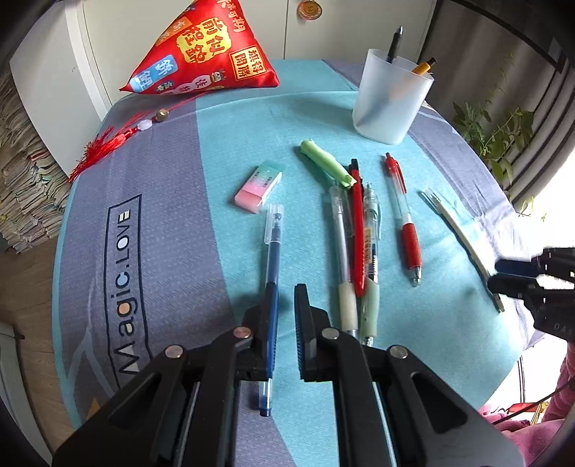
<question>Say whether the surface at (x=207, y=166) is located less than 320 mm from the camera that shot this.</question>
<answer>yes</answer>
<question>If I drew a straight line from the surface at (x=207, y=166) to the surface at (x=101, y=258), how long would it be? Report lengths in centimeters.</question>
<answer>About 12.7 cm.</answer>
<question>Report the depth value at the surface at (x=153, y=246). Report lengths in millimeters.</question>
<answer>144 mm or so.</answer>
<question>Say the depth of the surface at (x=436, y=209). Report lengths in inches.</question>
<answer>About 7.1 in from the camera.</answer>
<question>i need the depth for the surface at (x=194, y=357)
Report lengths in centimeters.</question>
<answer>Around 6.7 cm.</answer>
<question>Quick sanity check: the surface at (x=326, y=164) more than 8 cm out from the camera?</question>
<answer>yes</answer>
